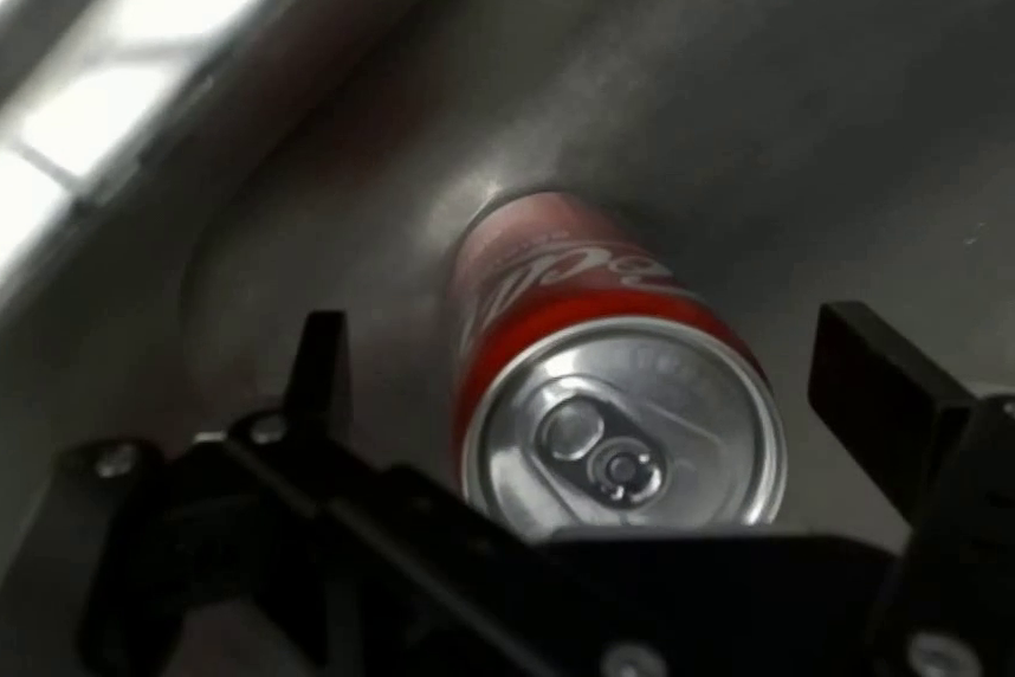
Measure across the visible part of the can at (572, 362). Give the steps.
Physical span ≈ 5.0 cm
Endpoints: (457, 371), (749, 350)
Span in the image = sqrt((749 - 457)^2 + (371 - 350)^2) = 293 px
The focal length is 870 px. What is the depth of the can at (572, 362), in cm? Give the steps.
Distance from the camera = focal length * physical span / span in the image = 870 * 5.0 / 293 = 14.8 cm
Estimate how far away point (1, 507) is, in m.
0.141
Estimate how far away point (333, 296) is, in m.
0.247
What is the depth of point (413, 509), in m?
0.093
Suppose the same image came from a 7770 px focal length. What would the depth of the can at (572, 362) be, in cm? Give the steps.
Distance from the camera = focal length * physical span / span in the image = 7770 * 5.0 / 293 = 132.6 cm
